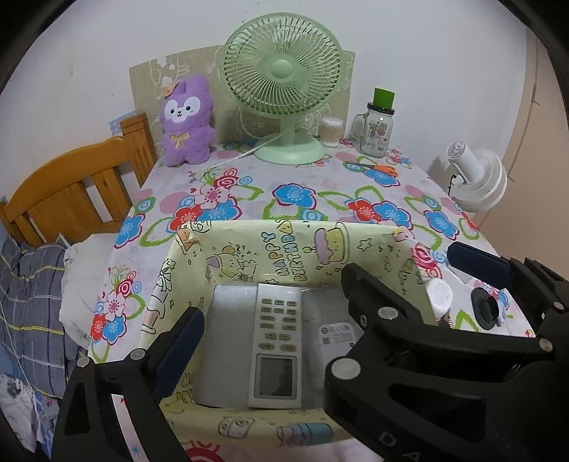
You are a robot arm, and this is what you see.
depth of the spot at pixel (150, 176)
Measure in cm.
42.9 centimetres
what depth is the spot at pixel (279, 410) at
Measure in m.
0.135 metres
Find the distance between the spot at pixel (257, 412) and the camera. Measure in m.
0.125 metres
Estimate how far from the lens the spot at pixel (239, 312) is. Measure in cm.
21.0 centimetres
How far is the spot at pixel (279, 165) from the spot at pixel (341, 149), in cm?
19.9 centimetres
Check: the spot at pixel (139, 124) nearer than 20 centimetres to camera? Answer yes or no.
no
